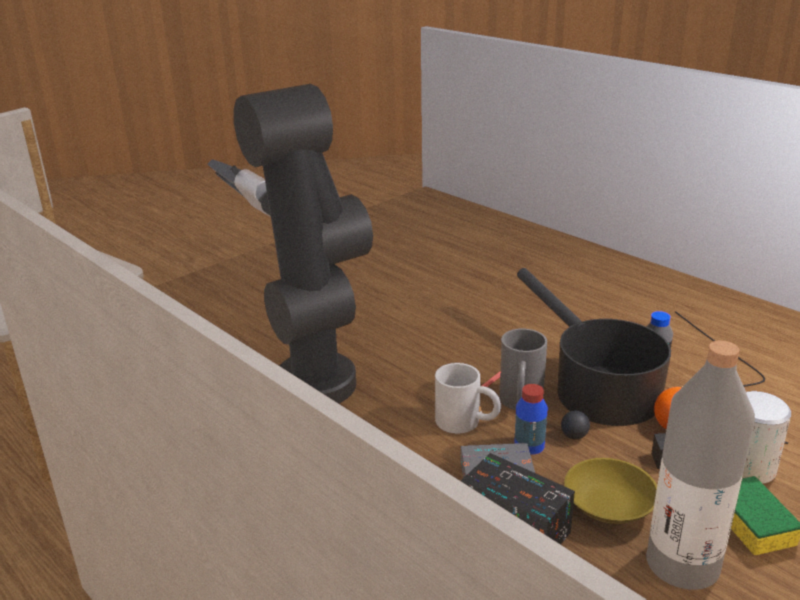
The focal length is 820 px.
Q1. From the camera, how far is the pot at (608,355)?
[A] 1350 cm [B] 297 cm [C] 139 cm [D] 633 cm
A1. C

Q2. From the camera, how far is the sponge at (763,519)?
[A] 156 cm [B] 103 cm
A2. B

Q3. From the camera, how far is the bottle at (531,419)?
[A] 65 cm [B] 118 cm [C] 36 cm [D] 19 cm
A3. B

Q4. From the camera, how far is the spot at pixel (491,553)?
[A] 28 cm [B] 43 cm [C] 18 cm [D] 66 cm
A4. D

Q5. From the camera, how far is the mug at (462,400)?
[A] 123 cm [B] 220 cm
A5. A

Q6. From the camera, how far is the spot at pixel (180,395)?
[A] 345 cm [B] 102 cm [C] 188 cm
A6. B

Q7. So how far away from us is the spot at pixel (418,566) in this picture?
[A] 75 cm [B] 40 cm
A7. A

Q8. Is distance camera to the spot at pixel (596,425) smaller than 200 cm?
[A] Yes [B] No
A8. A

